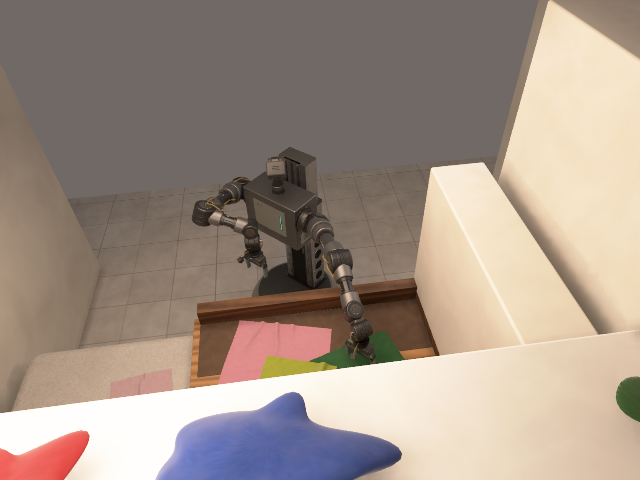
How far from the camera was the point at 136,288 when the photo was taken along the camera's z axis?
134.86 inches

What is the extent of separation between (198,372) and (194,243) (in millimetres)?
1797

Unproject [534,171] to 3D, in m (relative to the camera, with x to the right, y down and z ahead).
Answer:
(0.759, -0.242, 1.711)

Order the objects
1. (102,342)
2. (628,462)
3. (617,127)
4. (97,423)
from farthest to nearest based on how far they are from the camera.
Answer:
(102,342), (617,127), (97,423), (628,462)

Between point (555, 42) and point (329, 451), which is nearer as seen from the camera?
point (329, 451)

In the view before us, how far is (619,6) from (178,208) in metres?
3.375

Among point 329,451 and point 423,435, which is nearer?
point 329,451

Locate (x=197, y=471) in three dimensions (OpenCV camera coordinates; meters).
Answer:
(-0.240, 0.453, 0.946)

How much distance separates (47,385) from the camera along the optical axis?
2208mm

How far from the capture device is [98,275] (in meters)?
3.528

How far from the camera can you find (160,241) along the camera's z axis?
377.5 centimetres

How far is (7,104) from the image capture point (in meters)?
2.546

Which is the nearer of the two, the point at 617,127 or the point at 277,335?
the point at 617,127

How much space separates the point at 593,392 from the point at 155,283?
294.6cm

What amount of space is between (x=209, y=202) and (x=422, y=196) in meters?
2.260

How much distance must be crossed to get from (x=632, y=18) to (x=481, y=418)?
1196 mm

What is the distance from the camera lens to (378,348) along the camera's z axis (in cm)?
215.5

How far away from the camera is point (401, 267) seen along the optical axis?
3.500 m

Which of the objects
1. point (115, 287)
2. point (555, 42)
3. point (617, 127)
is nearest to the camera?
point (617, 127)

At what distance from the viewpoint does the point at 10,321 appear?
7.733ft

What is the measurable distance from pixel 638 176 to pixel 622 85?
0.239 m

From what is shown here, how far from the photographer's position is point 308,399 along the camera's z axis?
1147 millimetres

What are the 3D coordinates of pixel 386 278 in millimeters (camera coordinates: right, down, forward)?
(471, 273, 3427)
